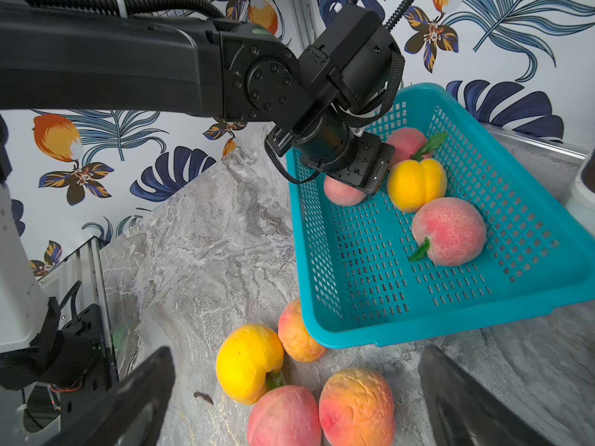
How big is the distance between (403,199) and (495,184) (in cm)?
10.4

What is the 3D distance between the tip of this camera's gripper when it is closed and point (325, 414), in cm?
17.9

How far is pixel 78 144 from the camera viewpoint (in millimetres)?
514

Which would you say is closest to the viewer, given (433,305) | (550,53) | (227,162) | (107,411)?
(107,411)

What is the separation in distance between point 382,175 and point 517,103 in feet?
1.010

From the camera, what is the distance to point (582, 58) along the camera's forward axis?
1.064 ft

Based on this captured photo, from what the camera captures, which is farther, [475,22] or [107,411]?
[475,22]

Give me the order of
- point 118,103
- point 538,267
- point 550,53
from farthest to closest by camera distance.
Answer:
point 550,53
point 538,267
point 118,103

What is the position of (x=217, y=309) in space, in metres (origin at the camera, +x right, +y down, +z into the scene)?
(-0.128, 0.129, 0.405)

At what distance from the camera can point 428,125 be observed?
412 millimetres

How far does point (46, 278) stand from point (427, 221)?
793 mm

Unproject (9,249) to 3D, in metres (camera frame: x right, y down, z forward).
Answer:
(-0.294, 0.025, 0.256)

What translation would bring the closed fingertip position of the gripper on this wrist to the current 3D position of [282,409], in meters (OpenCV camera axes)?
(-0.016, 0.116, 0.144)

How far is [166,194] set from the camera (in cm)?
67.2

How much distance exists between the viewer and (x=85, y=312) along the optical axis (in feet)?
1.547

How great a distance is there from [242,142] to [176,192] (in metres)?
0.206

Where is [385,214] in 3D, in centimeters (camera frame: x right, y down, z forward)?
(14.3, -1.4, 40.6)

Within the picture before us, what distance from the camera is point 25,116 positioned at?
0.450 metres

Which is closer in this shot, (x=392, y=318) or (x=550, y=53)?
(x=392, y=318)

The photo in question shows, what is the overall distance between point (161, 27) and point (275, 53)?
0.256 feet

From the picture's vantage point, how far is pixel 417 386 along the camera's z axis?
0.905ft

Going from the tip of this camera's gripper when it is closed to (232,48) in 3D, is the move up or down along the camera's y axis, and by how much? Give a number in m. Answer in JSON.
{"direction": "up", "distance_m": 0.167}

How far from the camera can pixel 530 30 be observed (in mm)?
345

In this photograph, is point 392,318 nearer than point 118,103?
No

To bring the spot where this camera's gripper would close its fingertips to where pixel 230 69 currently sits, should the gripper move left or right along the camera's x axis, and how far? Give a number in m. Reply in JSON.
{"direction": "left", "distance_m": 0.052}

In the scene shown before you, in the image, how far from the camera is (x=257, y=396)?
27.9cm

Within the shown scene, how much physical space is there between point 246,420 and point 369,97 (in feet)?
1.216
